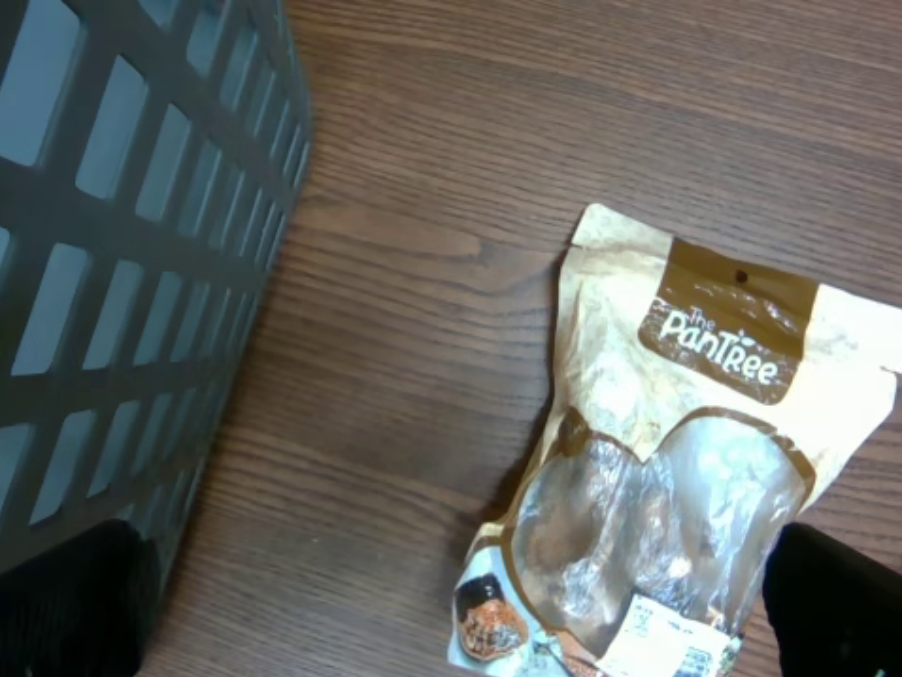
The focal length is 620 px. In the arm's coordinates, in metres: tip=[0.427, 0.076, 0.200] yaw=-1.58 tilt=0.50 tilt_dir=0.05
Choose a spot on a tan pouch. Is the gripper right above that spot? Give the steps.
Tan pouch: pixel (729, 364)
Going straight down, the gripper lands at: (453, 431)
Gap right in the image: about 0.125 m
Gap up in the image: about 0.034 m
Image right, in the arm's axes = (cos(yaw), sin(yaw)) = (cos(-1.58), sin(-1.58)) = (-0.009, -1.000)
Image up, in the arm's axes = (-sin(yaw), cos(yaw)) = (1.000, -0.009)
Move = gap right * image right + gap up * image up = 0.125 * (-0.009, -1.000) + 0.034 * (1.000, -0.009) = (0.033, -0.125) m
Goal = tip + move = (0.427, 0.076) + (0.033, -0.125) = (0.460, -0.049) m
Distance to move = sqrt(0.033^2 + (-0.125)^2) = 0.129 m
Lined up (within 0.02 m)? 0.129 >= 0.02, so no
